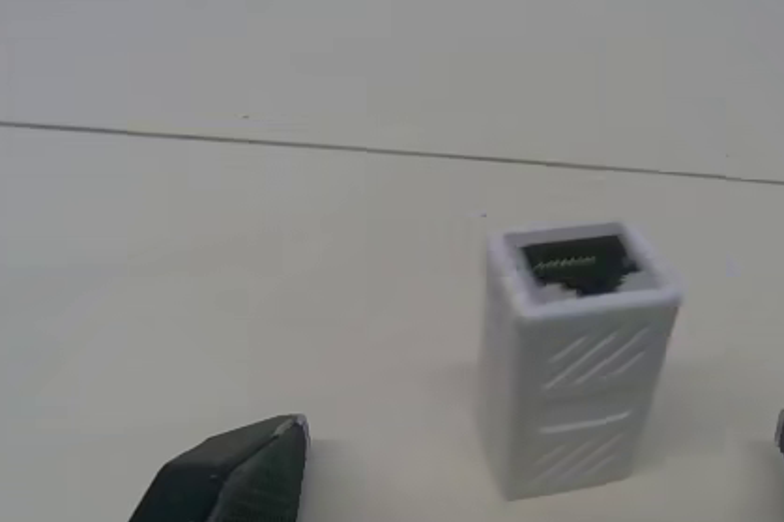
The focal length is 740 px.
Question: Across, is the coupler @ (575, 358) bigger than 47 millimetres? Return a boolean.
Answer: false

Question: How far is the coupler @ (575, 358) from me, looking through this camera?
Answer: 0.083 metres

